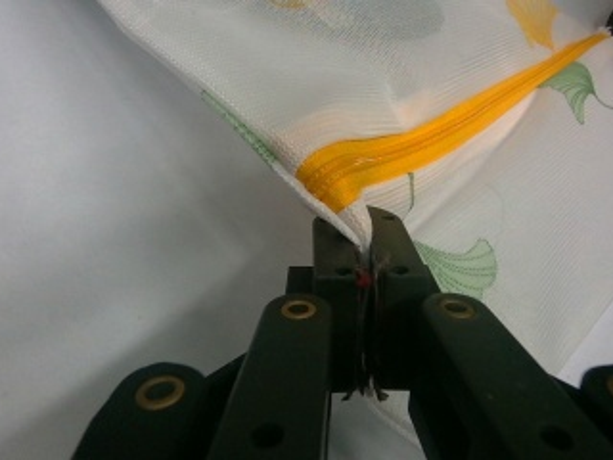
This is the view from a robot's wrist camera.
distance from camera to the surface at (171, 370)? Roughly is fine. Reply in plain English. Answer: The z-distance from the camera to the surface at (171, 370) is 6 centimeters.
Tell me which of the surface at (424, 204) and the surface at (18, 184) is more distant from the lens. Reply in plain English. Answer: Between the surface at (424, 204) and the surface at (18, 184), the object deeper in the scene is the surface at (424, 204).
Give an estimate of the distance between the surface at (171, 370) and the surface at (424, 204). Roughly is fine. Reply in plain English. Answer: As the crow flies, the surface at (171, 370) to the surface at (424, 204) is 11 centimeters.
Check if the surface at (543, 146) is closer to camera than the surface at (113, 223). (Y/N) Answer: N
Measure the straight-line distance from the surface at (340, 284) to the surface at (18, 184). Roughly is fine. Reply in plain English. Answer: In the real scene, the surface at (340, 284) and the surface at (18, 184) are separated by 10 centimeters, point to point.
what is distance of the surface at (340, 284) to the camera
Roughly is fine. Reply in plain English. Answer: The estimated depth of the surface at (340, 284) from the camera is 8 centimeters.
